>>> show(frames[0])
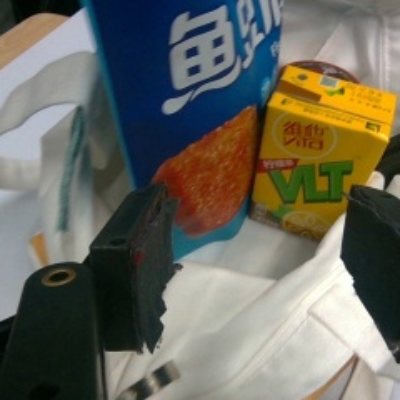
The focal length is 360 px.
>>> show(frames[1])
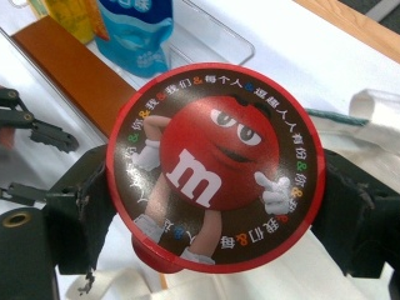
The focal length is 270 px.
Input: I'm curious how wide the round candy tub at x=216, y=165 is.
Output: Approx. 66 mm
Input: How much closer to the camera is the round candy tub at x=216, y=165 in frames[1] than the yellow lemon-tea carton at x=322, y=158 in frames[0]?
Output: 118 mm
